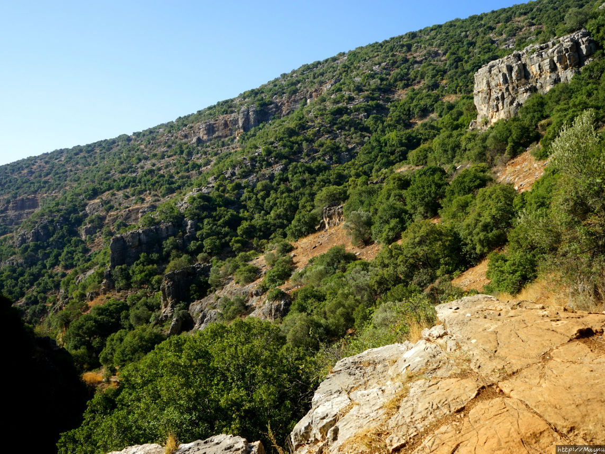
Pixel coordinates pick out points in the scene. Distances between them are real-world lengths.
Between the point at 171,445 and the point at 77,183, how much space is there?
93406mm

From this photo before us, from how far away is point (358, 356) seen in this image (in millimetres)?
6571

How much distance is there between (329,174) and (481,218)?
36.0 metres

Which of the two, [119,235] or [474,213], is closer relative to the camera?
[474,213]

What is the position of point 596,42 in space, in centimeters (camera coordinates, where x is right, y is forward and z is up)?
(2728, 2794, 1708)

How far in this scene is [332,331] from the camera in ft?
60.6

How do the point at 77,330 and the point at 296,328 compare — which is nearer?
the point at 296,328

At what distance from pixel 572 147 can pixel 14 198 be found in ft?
348

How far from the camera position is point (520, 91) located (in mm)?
30095

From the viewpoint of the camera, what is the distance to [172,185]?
2589 inches

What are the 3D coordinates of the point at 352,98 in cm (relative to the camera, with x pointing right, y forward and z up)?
(1136, 6860, 2879)

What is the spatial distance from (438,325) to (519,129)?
26342 millimetres

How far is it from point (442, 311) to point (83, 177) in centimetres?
9681

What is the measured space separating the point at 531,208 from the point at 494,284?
505 centimetres

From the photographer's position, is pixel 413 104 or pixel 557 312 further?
pixel 413 104

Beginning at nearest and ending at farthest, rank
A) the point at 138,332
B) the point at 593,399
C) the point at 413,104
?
the point at 593,399, the point at 138,332, the point at 413,104

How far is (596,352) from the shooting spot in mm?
3808

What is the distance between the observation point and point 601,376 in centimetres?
338

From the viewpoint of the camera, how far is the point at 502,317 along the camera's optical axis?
533 cm

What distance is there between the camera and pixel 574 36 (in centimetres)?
2840

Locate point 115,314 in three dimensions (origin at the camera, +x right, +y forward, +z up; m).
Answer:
(-22.65, 38.04, -10.60)

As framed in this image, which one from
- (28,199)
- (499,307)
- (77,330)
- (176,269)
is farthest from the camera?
(28,199)

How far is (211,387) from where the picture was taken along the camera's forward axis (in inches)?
362
